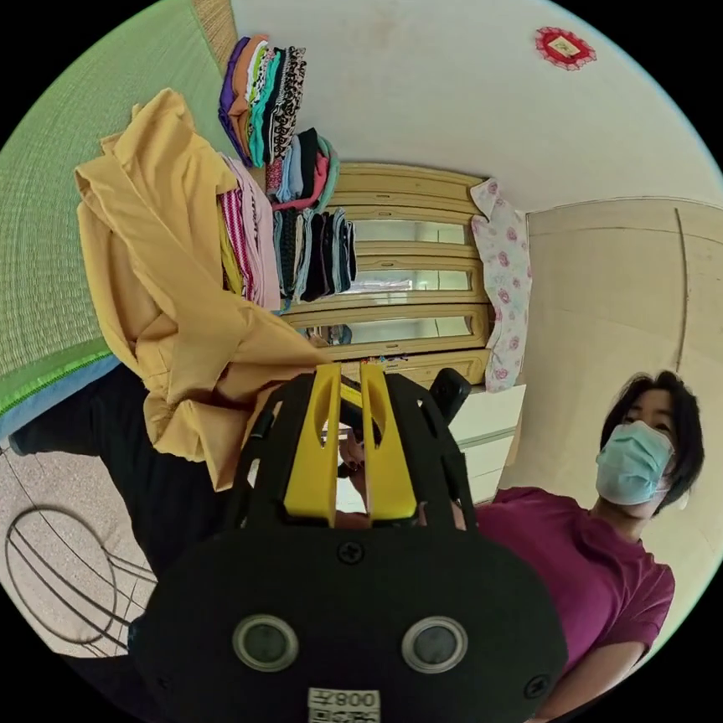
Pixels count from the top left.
Which sits closer to the camera, the spot at pixel (441,335) or the spot at pixel (341,260), in this frame?
a. the spot at pixel (441,335) b. the spot at pixel (341,260)
b. the spot at pixel (341,260)
Depth-wise, which is further back, the spot at pixel (497,475) or the spot at pixel (149,479)?
a. the spot at pixel (149,479) b. the spot at pixel (497,475)
b. the spot at pixel (497,475)
I wonder if the spot at pixel (483,364) is further away from the camera than the spot at pixel (417,469).
a. No b. Yes
b. Yes
I'd like to know the distance between the spot at pixel (149,479) and the spot at pixel (519,245).
a. 9.1 feet b. 15.1 feet
a. 9.1 feet
How far away from the viewer does the spot at pixel (519,245) sit?
a. 6.1 feet b. 3.7 feet
a. 6.1 feet
Can you measure the spot at pixel (441,335) to the spot at pixel (417,469)?
a. 14.6 feet b. 7.0 feet
b. 7.0 feet
